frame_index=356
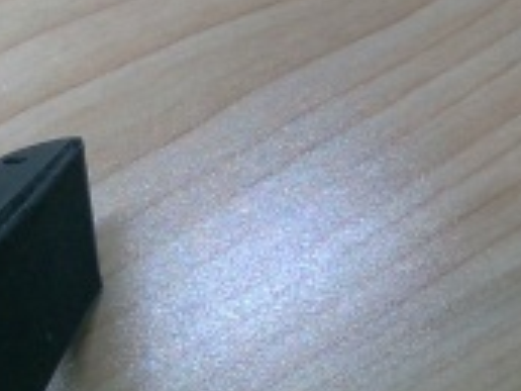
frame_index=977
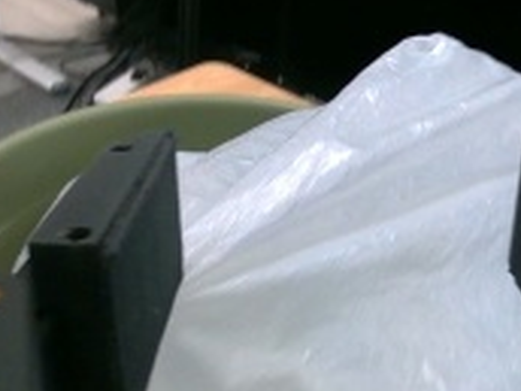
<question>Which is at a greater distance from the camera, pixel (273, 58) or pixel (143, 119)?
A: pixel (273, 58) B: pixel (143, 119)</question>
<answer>A: pixel (273, 58)</answer>
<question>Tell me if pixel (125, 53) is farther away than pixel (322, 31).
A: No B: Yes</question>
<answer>B: Yes</answer>
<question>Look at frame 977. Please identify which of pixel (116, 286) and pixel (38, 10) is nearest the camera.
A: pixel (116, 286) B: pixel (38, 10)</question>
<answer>A: pixel (116, 286)</answer>
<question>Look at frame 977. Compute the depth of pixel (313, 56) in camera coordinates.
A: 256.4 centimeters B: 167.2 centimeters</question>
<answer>B: 167.2 centimeters</answer>
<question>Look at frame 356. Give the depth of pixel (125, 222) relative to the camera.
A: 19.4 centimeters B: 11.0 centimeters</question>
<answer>B: 11.0 centimeters</answer>
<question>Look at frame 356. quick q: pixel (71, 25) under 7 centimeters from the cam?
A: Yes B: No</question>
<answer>B: No</answer>
